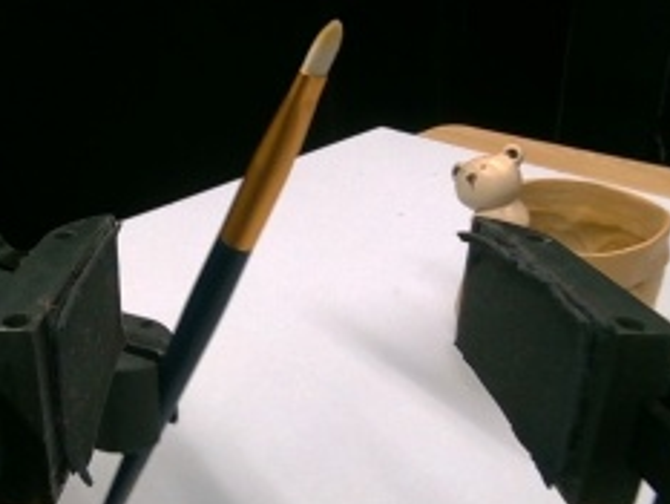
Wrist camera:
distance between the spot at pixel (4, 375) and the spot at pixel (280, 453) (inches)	8.8
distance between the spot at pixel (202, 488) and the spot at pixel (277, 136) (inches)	7.8
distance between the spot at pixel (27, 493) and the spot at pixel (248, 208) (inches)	2.4
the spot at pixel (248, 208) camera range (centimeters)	11.5
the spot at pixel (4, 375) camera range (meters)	0.065
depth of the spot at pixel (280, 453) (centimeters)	27.4
